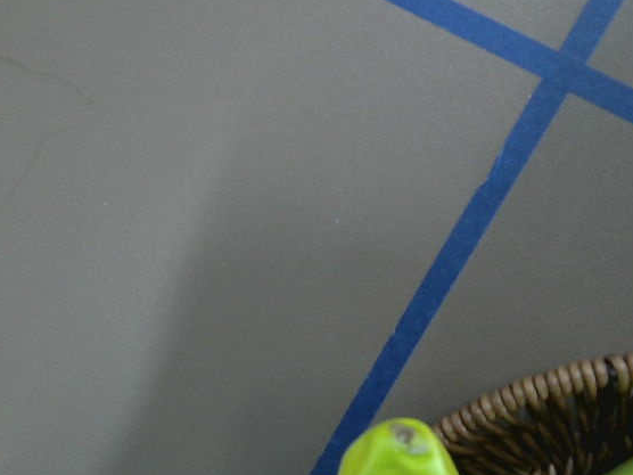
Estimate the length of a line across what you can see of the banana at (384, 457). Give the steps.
Physical span ≈ 2.9 cm
Edge pixels: (343, 457), (450, 457)
Span in the image = 450 - 343 = 107 px
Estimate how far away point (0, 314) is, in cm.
23.1
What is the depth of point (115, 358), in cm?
22.1
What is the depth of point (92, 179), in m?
0.218
